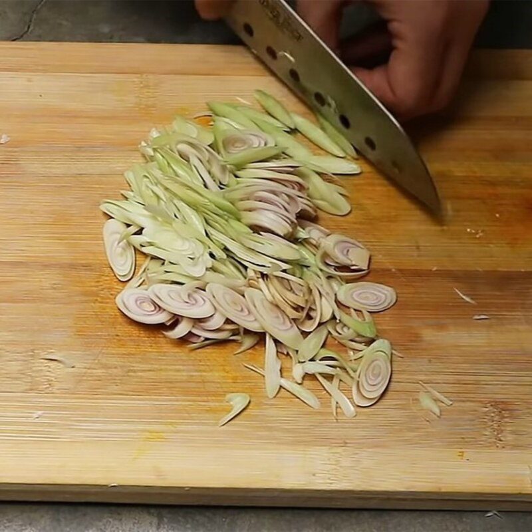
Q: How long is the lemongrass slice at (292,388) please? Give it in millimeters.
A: It's 40 millimeters long.
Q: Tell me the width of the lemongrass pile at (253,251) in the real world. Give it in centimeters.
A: My estimate is 13.1 centimeters.
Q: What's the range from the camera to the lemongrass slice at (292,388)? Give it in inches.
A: Estimated at 23.3 inches.
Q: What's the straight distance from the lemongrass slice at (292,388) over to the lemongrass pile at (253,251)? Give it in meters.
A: Looks like 0.072 meters.
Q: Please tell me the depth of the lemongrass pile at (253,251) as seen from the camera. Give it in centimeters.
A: Somewhere near 61.8 centimeters.
